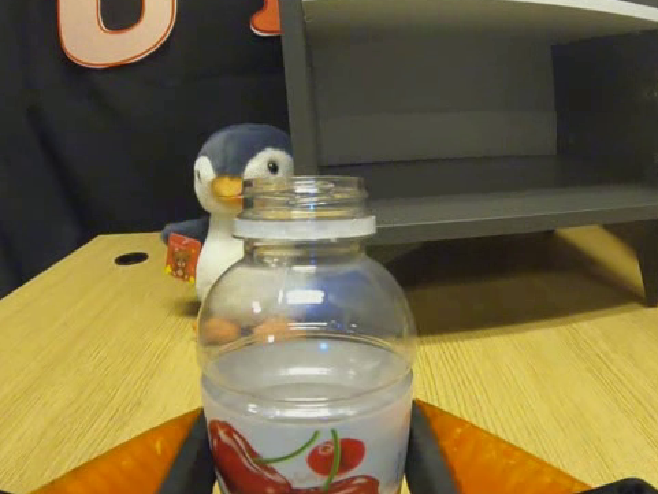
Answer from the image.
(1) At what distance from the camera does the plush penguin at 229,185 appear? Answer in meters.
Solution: It's roughly 0.371 m from the lens.
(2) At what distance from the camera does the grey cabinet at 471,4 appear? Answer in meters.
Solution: It's roughly 0.288 m from the lens.
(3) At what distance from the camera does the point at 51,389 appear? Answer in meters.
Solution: It's roughly 0.339 m from the lens.
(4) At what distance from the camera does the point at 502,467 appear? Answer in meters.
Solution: It's roughly 0.095 m from the lens.
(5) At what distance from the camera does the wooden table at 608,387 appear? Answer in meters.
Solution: It's roughly 0.291 m from the lens.
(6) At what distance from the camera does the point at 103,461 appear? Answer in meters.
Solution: It's roughly 0.097 m from the lens.
